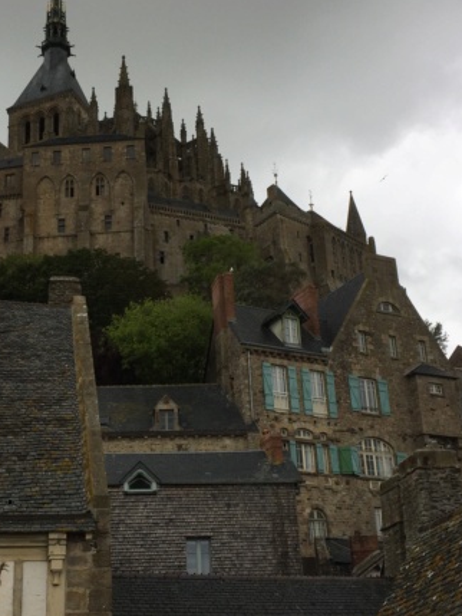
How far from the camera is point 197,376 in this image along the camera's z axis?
167ft

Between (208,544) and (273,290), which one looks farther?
(273,290)

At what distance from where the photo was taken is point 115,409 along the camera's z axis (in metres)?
36.4

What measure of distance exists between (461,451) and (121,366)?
20288 millimetres

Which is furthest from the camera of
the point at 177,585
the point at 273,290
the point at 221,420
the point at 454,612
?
the point at 273,290

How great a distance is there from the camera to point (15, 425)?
12298 mm

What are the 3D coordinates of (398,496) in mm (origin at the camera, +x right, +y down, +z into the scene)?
(2570, 2904, 14282)

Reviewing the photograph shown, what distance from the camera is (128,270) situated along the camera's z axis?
208 feet

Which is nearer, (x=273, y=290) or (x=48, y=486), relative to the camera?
(x=48, y=486)

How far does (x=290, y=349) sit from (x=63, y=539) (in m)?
30.2

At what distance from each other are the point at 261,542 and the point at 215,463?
3375 mm

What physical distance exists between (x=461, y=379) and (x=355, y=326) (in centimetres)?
851

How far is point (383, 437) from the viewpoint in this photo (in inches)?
1637

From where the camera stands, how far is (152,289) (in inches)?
2476

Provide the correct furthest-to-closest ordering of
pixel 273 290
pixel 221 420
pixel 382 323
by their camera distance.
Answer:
pixel 273 290, pixel 382 323, pixel 221 420

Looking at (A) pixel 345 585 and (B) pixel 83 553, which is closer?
(B) pixel 83 553

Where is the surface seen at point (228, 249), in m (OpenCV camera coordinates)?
(-0.21, -4.76, 75.08)

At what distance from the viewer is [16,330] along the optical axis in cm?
1535

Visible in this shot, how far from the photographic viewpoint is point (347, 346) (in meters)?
42.7

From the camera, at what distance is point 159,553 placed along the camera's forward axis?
78.0 feet

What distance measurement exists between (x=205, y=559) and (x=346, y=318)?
21491 millimetres

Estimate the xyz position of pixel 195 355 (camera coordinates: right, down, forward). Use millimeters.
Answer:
(-1992, 2683, 51704)

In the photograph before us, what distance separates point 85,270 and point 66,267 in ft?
4.50
